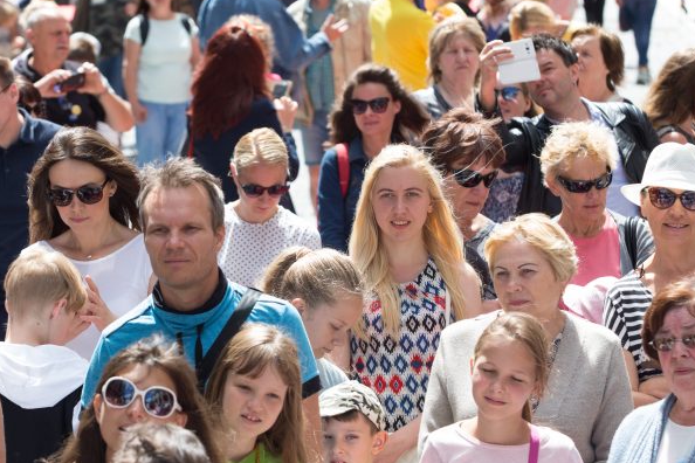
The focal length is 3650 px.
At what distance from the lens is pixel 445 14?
23737mm

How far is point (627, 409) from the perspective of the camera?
36.4 ft

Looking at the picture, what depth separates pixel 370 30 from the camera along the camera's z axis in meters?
24.5

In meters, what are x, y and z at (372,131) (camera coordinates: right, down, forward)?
(0.11, -0.45, 16.28)

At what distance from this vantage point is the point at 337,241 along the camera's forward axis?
15.7 metres

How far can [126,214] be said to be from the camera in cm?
1380

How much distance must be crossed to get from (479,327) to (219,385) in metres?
1.86

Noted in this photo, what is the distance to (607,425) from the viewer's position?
36.4ft

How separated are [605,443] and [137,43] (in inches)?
530

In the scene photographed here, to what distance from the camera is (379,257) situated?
42.4 feet

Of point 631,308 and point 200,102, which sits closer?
point 631,308

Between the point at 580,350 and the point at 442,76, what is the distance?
7621mm

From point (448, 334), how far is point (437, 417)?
0.31 meters

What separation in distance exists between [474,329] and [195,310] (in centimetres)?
172

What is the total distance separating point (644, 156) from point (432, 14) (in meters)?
7.91

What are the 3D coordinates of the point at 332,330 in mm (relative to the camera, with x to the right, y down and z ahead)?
(-47, 321, 11843)

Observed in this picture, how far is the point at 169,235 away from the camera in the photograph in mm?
9868

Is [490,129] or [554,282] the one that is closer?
[554,282]

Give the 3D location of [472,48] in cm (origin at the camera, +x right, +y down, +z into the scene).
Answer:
(64, -93, 1862)

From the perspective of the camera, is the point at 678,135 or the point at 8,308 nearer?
the point at 8,308

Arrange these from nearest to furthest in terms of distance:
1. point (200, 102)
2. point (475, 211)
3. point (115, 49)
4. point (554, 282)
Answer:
point (554, 282)
point (475, 211)
point (200, 102)
point (115, 49)

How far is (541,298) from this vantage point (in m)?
11.5

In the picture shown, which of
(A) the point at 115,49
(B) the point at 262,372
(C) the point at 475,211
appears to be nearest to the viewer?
(B) the point at 262,372
